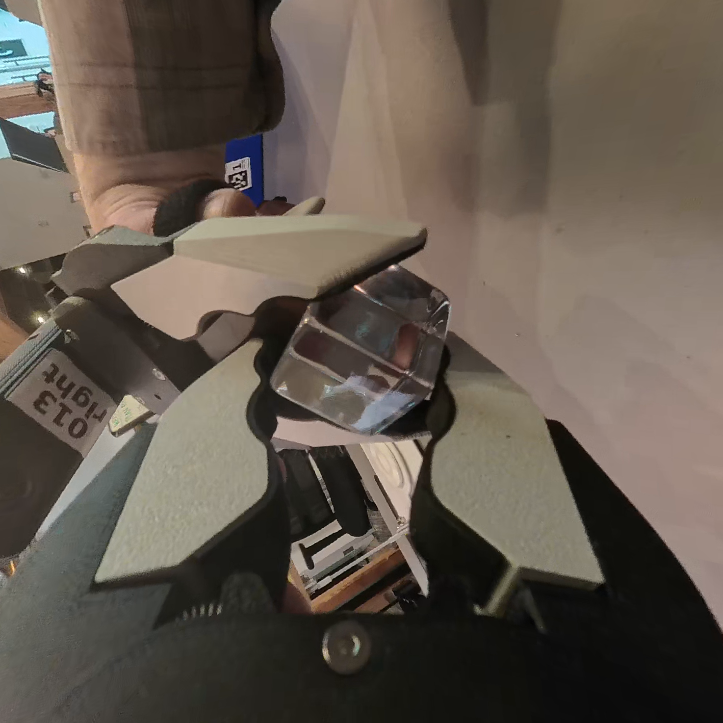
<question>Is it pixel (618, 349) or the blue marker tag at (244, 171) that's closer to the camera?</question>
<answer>pixel (618, 349)</answer>
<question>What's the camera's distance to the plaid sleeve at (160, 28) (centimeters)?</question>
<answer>16.9 centimeters</answer>
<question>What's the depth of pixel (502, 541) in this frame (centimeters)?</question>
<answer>6.5 centimeters</answer>
